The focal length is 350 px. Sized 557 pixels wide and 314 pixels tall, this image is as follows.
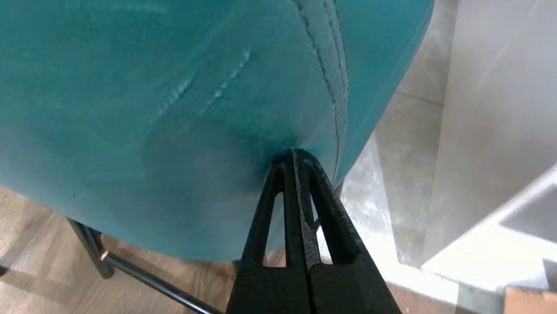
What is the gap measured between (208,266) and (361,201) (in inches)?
16.24

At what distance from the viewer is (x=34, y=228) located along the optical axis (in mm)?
808

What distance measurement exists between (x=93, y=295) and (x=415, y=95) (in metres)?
1.034

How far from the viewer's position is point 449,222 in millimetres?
697

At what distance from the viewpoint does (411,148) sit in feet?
3.279

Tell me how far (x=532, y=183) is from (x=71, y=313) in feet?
2.806

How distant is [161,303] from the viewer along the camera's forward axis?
0.730 m

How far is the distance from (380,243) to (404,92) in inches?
20.42

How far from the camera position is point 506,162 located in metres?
0.547

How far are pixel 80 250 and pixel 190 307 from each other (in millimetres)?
294

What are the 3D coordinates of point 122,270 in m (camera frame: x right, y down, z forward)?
(-0.348, 0.251, 0.753)

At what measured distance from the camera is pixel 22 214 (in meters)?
0.826

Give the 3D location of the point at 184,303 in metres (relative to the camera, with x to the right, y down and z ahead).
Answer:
(-0.202, 0.315, 0.730)

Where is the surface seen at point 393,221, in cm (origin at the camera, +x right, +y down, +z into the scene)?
(28.1, 16.0, 86.9)

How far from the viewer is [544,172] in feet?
1.436

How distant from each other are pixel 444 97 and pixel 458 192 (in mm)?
496

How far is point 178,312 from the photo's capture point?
2.368 ft

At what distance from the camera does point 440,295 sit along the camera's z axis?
2.528ft
